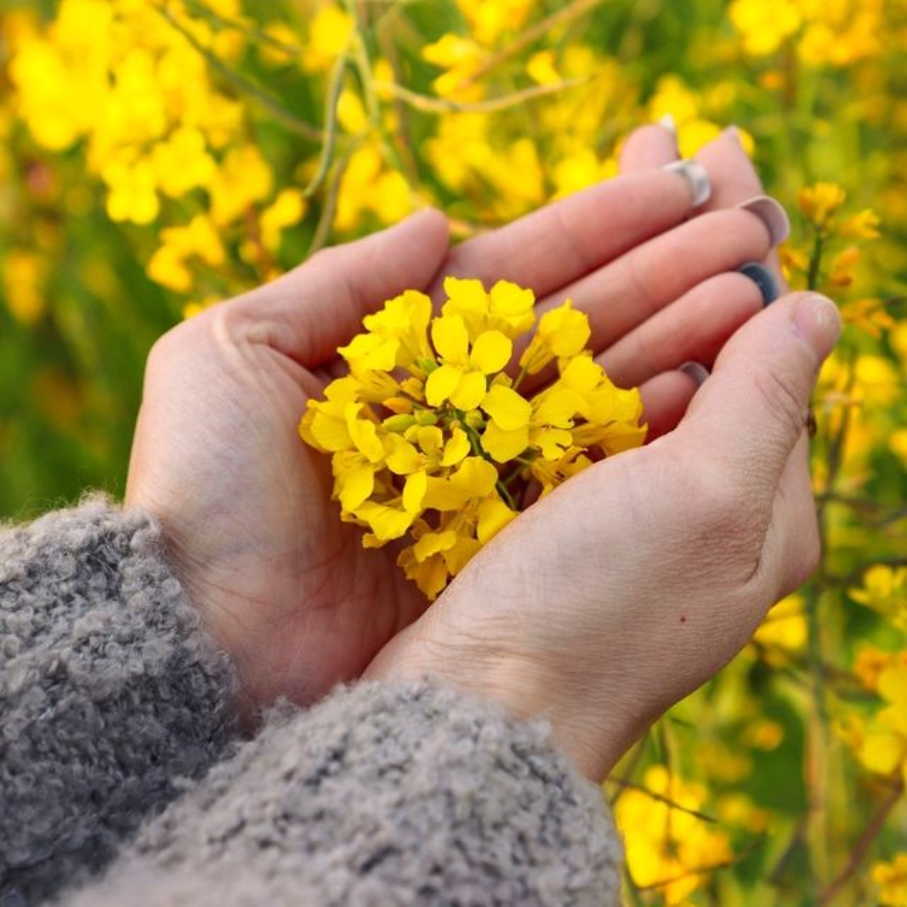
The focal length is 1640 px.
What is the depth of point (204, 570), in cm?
41.4
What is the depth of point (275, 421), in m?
0.431
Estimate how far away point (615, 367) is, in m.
0.458
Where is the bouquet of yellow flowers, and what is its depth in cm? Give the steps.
Location: (464, 420)
Edges: (336, 493), (586, 349)
Apparent size = √((586 − 336)² + (493 − 349)²) = 289 px
Physical size ≈ 7.0 cm
Depth = focal length × physical size ÷ apparent size = 1640 × 7.0 ÷ 289 = 39.7 cm
